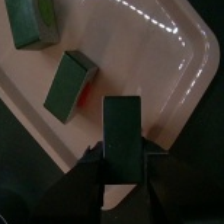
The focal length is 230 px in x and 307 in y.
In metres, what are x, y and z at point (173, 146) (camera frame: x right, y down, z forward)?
(0.053, 0.022, 0.195)

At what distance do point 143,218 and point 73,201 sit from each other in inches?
5.56

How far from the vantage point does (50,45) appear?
0.197 metres

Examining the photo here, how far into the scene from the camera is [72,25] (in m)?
0.196

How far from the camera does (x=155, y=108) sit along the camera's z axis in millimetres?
194

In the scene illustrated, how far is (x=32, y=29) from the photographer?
161mm

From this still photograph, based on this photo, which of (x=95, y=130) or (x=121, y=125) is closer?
(x=121, y=125)

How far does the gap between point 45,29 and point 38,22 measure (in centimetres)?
1.0

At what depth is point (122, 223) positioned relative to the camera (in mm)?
209

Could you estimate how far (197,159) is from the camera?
193 millimetres

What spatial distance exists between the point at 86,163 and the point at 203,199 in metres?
0.054

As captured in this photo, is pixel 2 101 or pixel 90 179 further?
pixel 2 101

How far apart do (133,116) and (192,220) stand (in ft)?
0.209

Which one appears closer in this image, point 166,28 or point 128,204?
point 166,28

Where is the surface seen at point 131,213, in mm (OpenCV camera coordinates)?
(18, 70, 207)

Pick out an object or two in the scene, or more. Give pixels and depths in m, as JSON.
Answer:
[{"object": "pink tray", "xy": [156, 26], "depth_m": 0.187}]

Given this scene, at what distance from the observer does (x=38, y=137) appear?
0.662 ft

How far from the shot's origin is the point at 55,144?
8.02 inches
